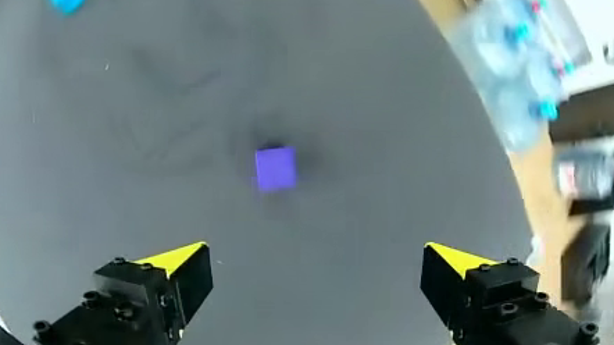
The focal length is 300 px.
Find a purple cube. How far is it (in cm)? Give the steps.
Location: (274, 167)
Edge pixels: (274, 148), (278, 190)
Size in pixels = √((278 − 274)² + (190 − 148)²) = 42 px
True size ≈ 3.1 cm
Depth = focal length × true size ÷ size in pixels = 300 × 3.1 ÷ 42 = 22.1 cm
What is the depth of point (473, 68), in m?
0.850
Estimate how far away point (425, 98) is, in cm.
29.1
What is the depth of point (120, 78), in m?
0.219
